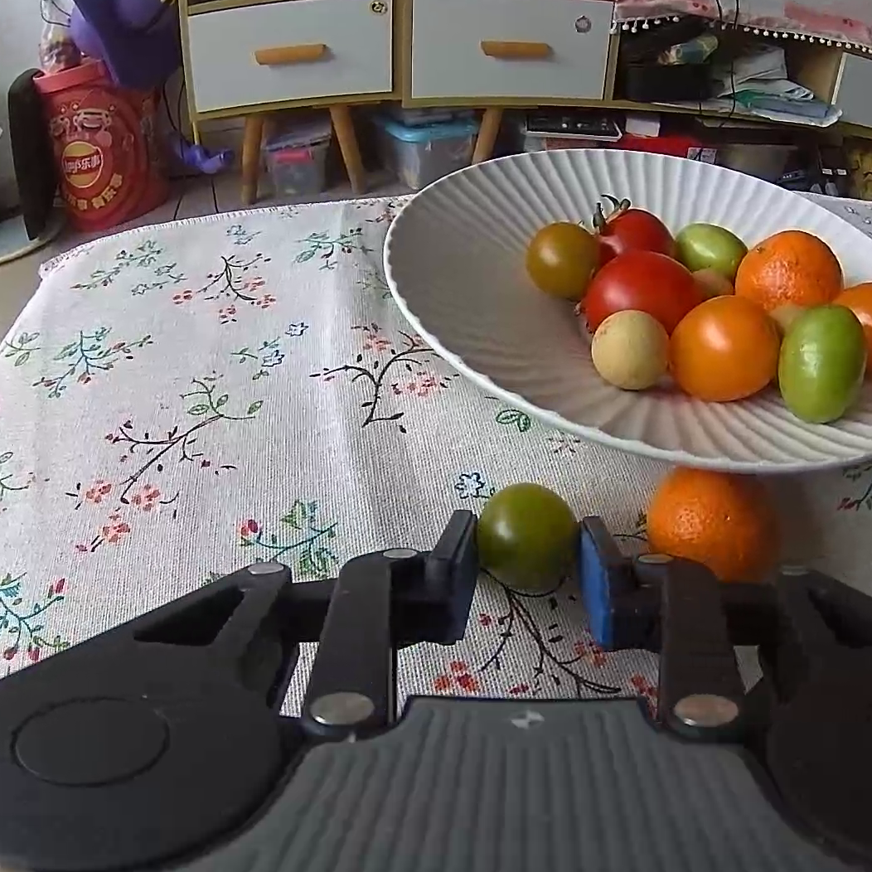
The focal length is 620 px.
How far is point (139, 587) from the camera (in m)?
0.140
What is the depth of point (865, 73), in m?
1.079
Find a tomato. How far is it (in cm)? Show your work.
Pixel: (648, 282)
Edges: (586, 291), (702, 292)
Size in pixels = √((702 − 586)² + (292 − 291)²) = 116 px
Real size ≈ 3.9 cm
Depth = focal length × real size / size in pixels = 620 × 3.9 / 116 = 20.8 cm
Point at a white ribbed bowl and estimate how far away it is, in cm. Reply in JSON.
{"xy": [454, 252], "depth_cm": 21.9}
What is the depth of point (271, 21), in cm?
82.3
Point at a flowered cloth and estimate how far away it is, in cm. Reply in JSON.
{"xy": [205, 398], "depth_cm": 19.8}
